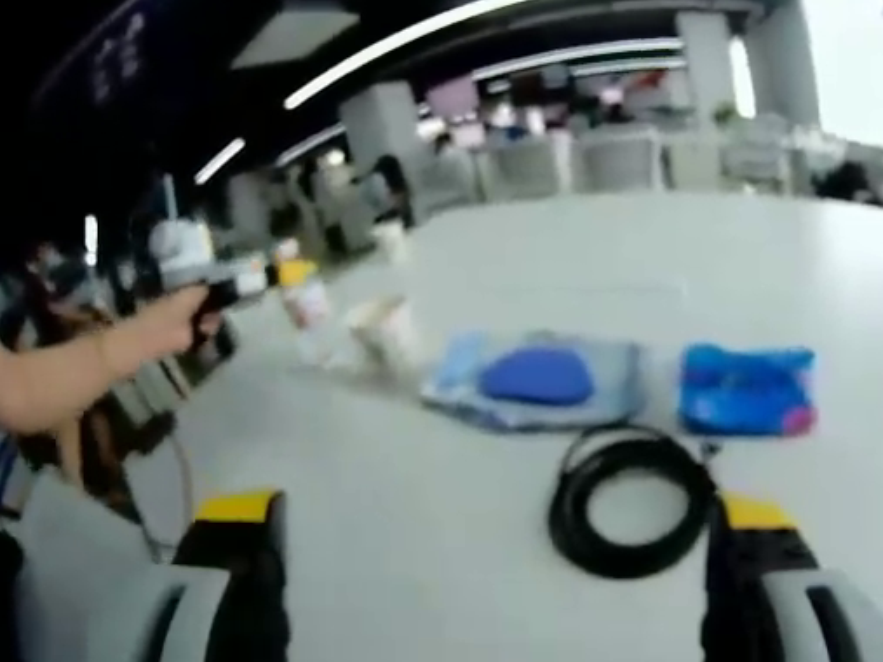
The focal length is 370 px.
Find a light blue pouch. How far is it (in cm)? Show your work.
Location: (535, 377)
Edges: (425, 380), (640, 380)
Apparent size = 640 - 425 = 215 px
Actual size ≈ 20.4 cm
Distance = focal length · actual size / apparent size = 370 · 20.4 / 215 = 35.1 cm
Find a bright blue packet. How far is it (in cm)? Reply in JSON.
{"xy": [748, 389], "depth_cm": 25.2}
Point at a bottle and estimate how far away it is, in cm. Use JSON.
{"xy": [303, 300], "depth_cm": 42.5}
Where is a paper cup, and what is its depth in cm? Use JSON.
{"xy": [384, 333], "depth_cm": 37.4}
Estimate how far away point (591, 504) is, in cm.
22.9
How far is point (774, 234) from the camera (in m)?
0.532
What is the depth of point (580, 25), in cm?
396.7
